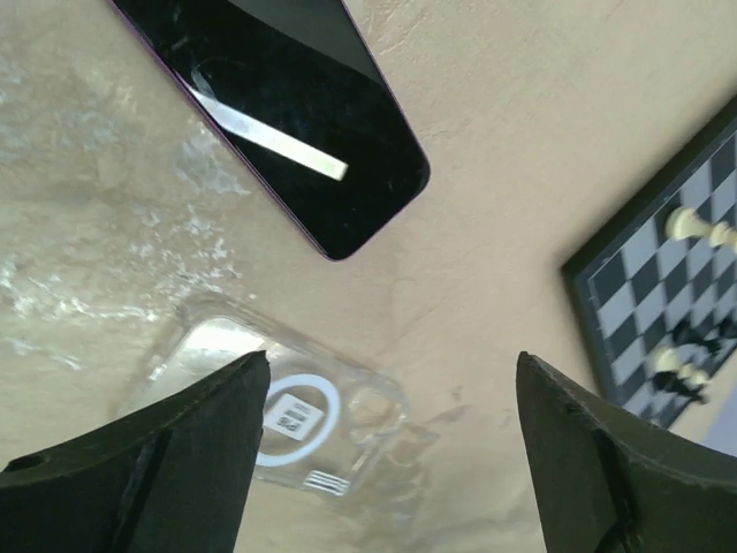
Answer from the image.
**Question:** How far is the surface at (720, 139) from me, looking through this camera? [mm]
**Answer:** 351 mm

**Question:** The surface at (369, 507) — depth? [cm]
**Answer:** 33.8 cm

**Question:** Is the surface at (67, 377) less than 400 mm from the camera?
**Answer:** yep

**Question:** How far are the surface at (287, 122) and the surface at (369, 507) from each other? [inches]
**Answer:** 10.2 in

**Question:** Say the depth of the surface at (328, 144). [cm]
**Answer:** 21.9 cm

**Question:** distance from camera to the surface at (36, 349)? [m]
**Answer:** 0.202 m

